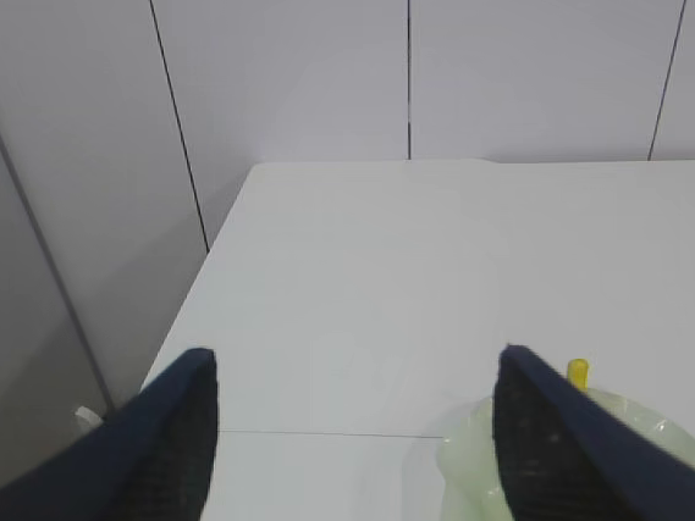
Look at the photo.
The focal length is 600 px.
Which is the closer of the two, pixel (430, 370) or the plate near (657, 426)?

The plate near (657, 426)

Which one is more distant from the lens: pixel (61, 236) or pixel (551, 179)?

Pixel (61, 236)

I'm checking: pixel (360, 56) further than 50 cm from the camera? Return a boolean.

True

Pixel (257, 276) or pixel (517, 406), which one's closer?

Pixel (517, 406)

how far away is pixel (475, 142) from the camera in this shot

102.7 cm

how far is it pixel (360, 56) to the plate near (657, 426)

68.8 cm

